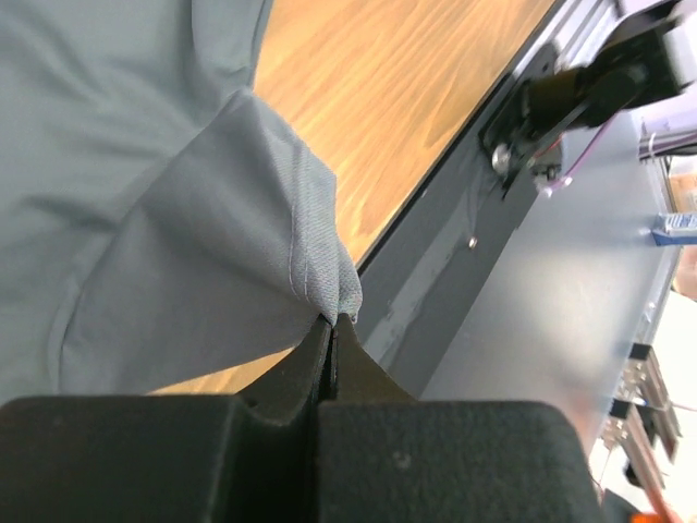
| real distance the point at x=583, y=201 to the point at x=145, y=184 | 22 in |
| depth reading for the point at x=64, y=257 | 8 in |
| the point at x=373, y=181 distance from the point at x=310, y=254 | 8 in |
| the point at x=583, y=201 z-depth | 23 in |
| depth at the point at x=408, y=328 | 15 in |
